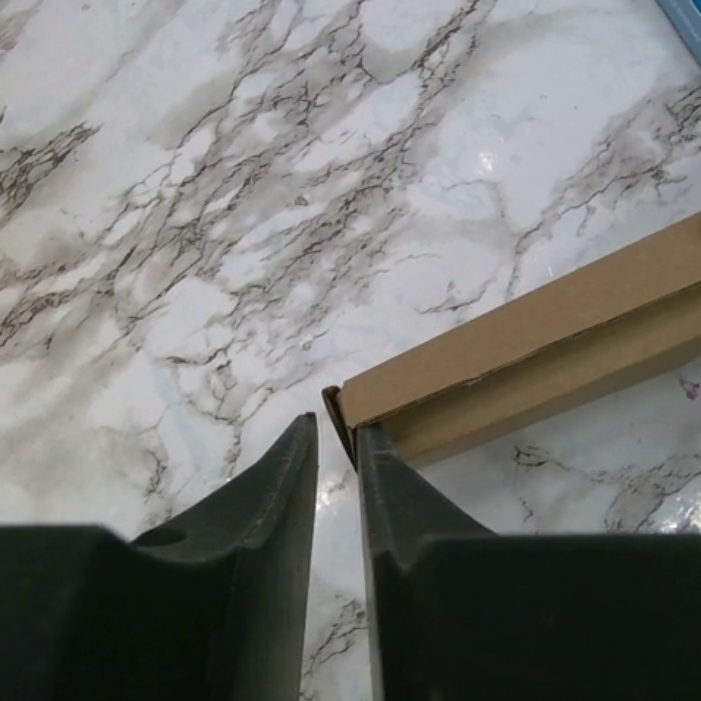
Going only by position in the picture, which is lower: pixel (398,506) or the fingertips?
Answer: Pixel (398,506) is lower in the picture.
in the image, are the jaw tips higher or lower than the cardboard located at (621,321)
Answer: The jaw tips are lower in the image.
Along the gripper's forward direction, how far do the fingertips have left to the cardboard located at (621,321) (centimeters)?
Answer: That'd be 3 cm.
